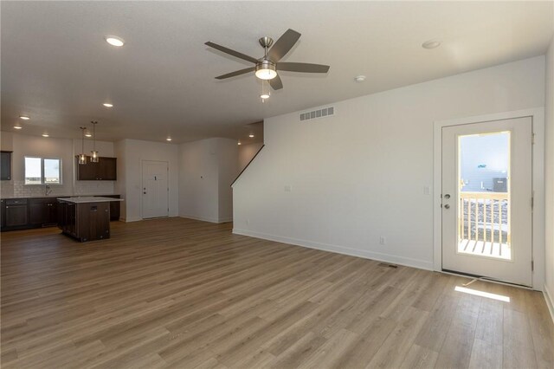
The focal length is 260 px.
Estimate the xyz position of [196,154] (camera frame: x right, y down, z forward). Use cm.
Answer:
(-290, -107, 949)

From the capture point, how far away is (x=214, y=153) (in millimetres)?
8836

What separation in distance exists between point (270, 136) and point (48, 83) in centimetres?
398

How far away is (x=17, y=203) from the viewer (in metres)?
7.34

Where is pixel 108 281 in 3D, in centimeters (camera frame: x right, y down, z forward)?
(-227, 130, 357)

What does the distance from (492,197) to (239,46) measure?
3.77m

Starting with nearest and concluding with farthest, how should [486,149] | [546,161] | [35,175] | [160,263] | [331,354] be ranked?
[331,354] → [546,161] → [486,149] → [160,263] → [35,175]

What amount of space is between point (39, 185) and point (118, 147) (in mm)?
2471

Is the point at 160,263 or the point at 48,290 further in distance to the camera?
the point at 160,263

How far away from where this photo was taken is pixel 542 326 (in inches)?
95.8

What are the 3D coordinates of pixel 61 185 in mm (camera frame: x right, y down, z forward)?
(-6947, 42, 8555)

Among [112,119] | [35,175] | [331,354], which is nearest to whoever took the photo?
[331,354]

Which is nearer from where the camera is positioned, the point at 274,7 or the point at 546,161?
the point at 274,7

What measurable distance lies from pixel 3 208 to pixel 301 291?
8606 mm

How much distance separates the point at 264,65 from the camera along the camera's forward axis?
2365 millimetres

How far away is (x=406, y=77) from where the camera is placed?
3.81 m

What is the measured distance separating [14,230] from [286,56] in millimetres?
8938

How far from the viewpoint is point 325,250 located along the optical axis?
514cm

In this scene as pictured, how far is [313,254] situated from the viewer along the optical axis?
493 centimetres

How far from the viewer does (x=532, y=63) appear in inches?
127

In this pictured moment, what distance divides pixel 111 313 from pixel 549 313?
4416 mm

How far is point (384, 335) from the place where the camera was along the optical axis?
2.33m

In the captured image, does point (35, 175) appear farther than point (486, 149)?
Yes
